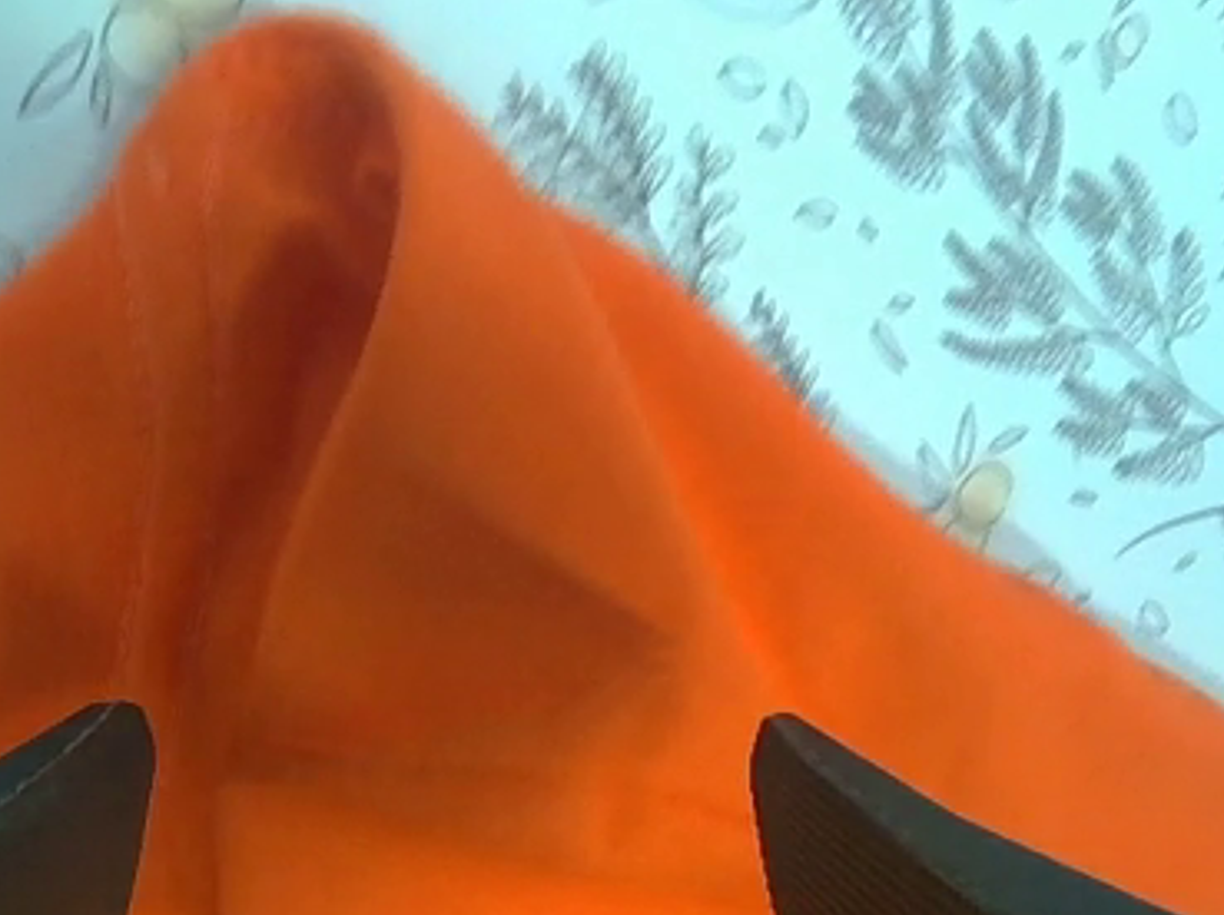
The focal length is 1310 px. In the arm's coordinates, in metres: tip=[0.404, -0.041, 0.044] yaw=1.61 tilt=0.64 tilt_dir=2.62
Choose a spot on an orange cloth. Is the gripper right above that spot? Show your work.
Orange cloth: at (452, 542)
Going straight down, the gripper lands at: (390, 685)
Error right in the image ~ 0.007 m
Error up in the image ~ 0.020 m
Image right, in the arm's axes = (cos(yaw), sin(yaw)) = (cos(1.61), sin(1.61)) = (-0.039, 0.999)
Image up, in the arm's axes = (-sin(yaw), cos(yaw)) = (-0.999, -0.039)
Move = error right * image right + error up * image up = 0.007 * (-0.039, 0.999) + 0.020 * (-0.999, -0.039) = (-0.020, 0.006) m
Goal = tip + move = (0.404, -0.041) + (-0.020, 0.006) = (0.384, -0.035) m
Length of the move = sqrt((-0.020)**2 + 0.006**2) = 0.021 m
Lined up (within 0.02 m)? 0.021 >= 0.02, so no
